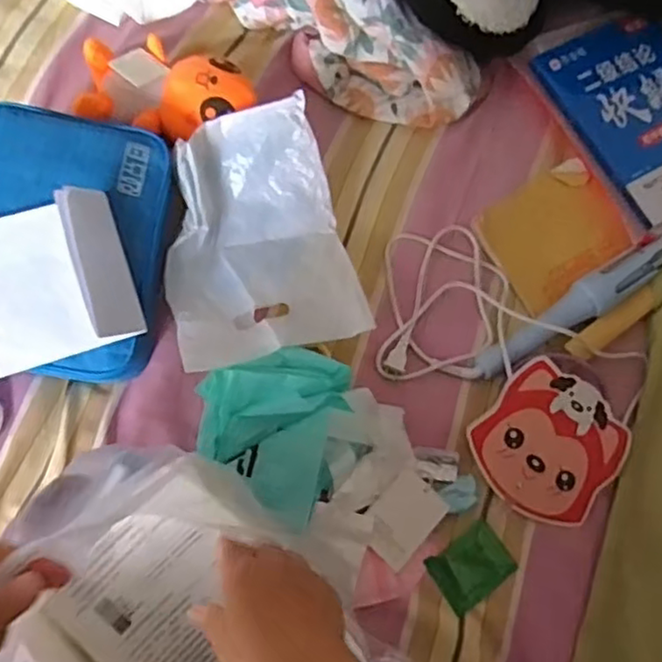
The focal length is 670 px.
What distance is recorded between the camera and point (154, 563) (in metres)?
0.53

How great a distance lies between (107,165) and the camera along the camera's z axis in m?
0.65

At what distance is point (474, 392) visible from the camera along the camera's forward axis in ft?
2.47

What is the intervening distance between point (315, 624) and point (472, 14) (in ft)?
2.24

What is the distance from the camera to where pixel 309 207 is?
754mm

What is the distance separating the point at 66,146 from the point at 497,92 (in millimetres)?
545

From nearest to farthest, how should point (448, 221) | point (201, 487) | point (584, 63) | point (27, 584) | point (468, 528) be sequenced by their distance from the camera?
point (27, 584), point (201, 487), point (468, 528), point (448, 221), point (584, 63)

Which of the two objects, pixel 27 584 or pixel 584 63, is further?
pixel 584 63

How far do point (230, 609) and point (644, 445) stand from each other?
0.52 meters

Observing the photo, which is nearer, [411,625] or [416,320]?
[411,625]

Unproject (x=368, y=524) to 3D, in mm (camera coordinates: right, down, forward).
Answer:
(38, 196, 677)

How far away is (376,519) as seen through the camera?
0.68 m

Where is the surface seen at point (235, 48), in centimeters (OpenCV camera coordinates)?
(-11.9, -35.3, 83.4)

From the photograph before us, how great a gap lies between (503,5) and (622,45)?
0.853ft

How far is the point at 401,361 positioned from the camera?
0.75 metres

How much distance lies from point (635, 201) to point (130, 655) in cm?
76.4

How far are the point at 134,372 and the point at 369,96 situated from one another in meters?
0.44

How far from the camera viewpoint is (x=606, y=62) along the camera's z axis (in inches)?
35.95

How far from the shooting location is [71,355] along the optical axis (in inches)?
24.56

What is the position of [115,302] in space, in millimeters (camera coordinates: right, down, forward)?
(-202, -27, 625)

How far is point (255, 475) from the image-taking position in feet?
2.23

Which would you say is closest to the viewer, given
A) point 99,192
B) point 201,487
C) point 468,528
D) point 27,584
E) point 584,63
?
point 27,584

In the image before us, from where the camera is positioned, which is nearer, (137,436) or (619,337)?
(137,436)
